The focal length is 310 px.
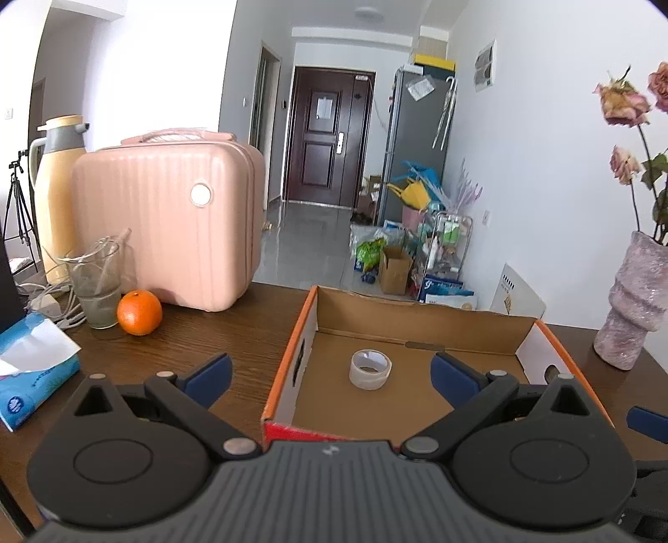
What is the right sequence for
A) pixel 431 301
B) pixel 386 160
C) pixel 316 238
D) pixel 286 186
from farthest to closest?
pixel 286 186
pixel 316 238
pixel 386 160
pixel 431 301

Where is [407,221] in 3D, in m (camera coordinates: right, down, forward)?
(0.643, -0.493, 2.608)

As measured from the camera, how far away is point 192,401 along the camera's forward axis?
7.6cm

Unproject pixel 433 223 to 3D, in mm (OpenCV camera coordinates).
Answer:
(648, -356, 1922)

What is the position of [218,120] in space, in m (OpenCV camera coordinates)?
(-0.951, -1.316, 2.237)

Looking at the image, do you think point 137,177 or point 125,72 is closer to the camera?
point 137,177

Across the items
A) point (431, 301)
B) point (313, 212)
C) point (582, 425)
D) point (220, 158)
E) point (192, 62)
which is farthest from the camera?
point (313, 212)

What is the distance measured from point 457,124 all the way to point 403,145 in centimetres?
54.9

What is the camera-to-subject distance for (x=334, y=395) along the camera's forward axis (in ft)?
1.047

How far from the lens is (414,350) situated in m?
0.407

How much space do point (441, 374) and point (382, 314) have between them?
0.913ft

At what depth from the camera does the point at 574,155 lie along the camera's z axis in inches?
32.08

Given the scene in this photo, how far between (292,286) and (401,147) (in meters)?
1.614

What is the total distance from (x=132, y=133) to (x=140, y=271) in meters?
2.820

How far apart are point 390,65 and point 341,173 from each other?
182.7 centimetres

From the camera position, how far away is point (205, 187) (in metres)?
0.337

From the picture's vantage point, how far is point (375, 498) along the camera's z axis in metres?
0.044

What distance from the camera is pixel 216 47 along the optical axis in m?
1.952

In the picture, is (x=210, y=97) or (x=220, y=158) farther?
(x=210, y=97)

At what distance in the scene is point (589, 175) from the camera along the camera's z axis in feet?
2.437

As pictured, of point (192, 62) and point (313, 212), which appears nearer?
point (192, 62)

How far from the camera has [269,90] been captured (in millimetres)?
3378

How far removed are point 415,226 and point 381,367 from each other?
86.58 inches
